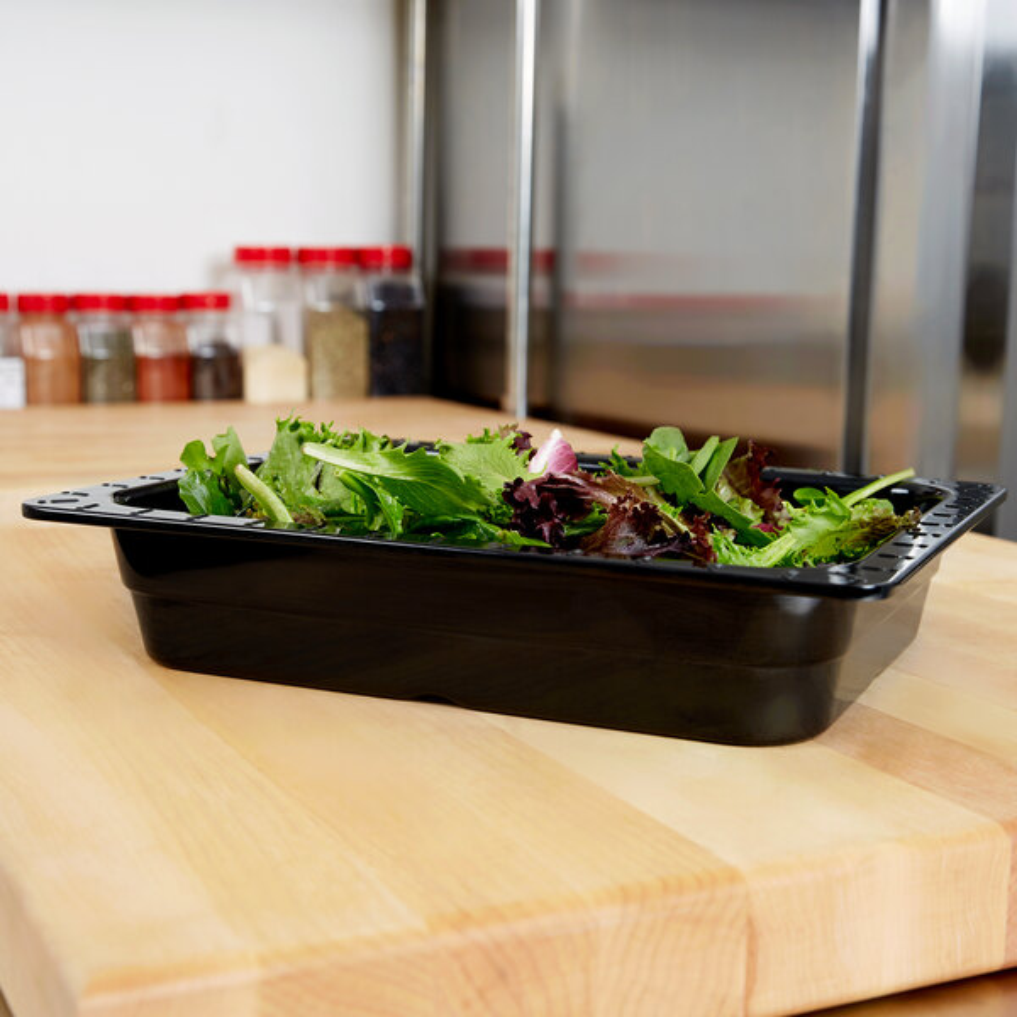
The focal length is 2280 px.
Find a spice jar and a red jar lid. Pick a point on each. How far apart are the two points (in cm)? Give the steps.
Spice jar: at (270, 326), depth ~ 257.8 cm
Red jar lid: at (327, 256), depth ~ 249.9 cm
Difference across the image ~ 10.0 cm
Depth difference = 257.8 - 249.9 = 7.9 cm
Straight-line distance = sqrt(difference across the image**2 + depth difference**2) = sqrt(10.0**2 + 7.9**2) = 12.7 cm
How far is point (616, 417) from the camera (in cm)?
231.1
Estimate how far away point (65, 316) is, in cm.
245.3
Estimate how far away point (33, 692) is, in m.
1.31
